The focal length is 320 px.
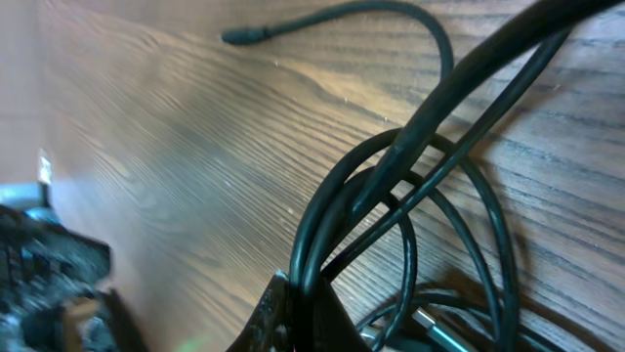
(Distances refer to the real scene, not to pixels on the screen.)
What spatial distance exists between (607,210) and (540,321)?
0.045 meters

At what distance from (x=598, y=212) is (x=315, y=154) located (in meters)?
0.118

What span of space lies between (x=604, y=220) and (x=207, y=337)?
29.2 centimetres

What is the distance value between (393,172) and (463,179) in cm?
6.0

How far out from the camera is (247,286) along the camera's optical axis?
23.3 cm

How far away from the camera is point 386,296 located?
156mm

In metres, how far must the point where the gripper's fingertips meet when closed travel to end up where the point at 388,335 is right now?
0.071

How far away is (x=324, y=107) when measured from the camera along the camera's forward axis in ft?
0.549

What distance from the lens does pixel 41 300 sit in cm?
12.6

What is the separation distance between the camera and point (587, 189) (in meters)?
0.102

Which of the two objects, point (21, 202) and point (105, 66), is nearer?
point (105, 66)

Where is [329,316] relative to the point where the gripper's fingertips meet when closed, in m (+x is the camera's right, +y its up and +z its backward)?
(0.004, 0.004, 0.027)

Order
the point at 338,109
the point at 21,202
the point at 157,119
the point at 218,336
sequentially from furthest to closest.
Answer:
1. the point at 21,202
2. the point at 157,119
3. the point at 218,336
4. the point at 338,109

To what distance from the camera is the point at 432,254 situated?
138mm

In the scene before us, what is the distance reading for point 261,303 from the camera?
74 millimetres

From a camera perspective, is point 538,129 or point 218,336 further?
point 218,336

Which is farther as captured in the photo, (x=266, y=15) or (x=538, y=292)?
(x=266, y=15)

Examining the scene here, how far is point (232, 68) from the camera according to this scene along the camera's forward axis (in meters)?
0.215

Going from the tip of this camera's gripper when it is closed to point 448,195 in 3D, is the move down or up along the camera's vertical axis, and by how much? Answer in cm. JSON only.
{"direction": "up", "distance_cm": 2.6}

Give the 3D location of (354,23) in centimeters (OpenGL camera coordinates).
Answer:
(2.1, 7.1, -15.1)

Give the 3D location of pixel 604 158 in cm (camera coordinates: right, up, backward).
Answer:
(9.2, 0.5, -9.8)

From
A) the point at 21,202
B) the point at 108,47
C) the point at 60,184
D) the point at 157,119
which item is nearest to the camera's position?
the point at 157,119

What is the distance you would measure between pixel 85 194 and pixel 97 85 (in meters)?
0.194

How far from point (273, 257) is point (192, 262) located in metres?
0.115

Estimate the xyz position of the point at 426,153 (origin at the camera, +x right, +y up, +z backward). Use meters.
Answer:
(0.049, 0.009, -0.135)

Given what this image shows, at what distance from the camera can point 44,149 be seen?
0.667 metres

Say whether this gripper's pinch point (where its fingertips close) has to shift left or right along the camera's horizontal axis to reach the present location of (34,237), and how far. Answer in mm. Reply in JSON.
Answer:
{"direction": "left", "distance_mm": 105}
